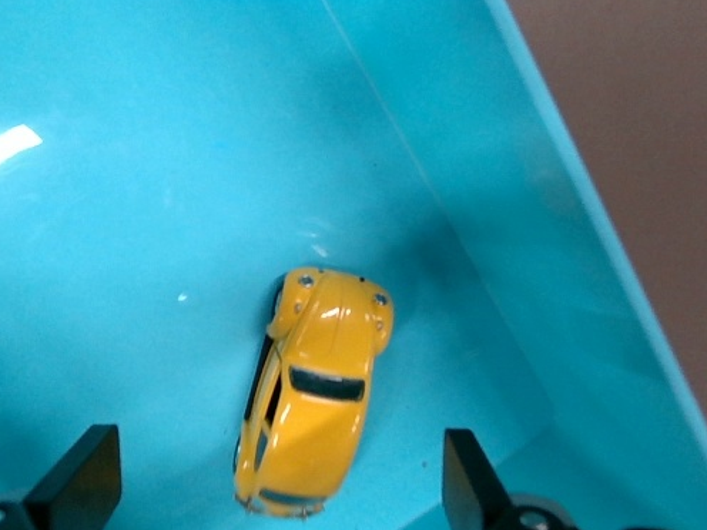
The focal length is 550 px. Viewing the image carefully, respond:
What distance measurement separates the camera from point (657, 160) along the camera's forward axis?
0.256 meters

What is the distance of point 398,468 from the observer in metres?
0.266

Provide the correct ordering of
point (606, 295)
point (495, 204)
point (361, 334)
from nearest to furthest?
1. point (606, 295)
2. point (495, 204)
3. point (361, 334)

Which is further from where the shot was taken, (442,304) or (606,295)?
(442,304)

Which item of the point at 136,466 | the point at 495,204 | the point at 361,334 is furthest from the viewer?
the point at 136,466

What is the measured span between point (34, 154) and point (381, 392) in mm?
175

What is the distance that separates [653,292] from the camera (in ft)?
0.894

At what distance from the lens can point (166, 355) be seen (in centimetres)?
23.0

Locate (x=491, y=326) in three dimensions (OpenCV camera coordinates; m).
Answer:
(0.062, 0.028, 0.256)

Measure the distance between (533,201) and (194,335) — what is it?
145 millimetres

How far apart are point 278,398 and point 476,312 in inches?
3.84

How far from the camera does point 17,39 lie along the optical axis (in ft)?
0.617

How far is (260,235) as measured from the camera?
0.227 m

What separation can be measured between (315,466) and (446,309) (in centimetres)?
8.8

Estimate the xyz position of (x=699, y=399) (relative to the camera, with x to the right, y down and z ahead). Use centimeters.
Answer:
(17.7, 6.9, 29.4)

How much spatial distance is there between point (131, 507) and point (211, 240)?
4.96 inches

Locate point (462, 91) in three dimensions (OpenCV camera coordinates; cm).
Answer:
(3.3, -5.2, 16.5)

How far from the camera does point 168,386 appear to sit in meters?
0.234

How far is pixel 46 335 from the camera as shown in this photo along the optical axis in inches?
8.49

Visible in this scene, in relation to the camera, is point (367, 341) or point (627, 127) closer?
point (367, 341)

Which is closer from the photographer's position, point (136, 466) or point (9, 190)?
point (9, 190)

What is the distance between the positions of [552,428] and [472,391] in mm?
45

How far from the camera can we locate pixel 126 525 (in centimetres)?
24.3
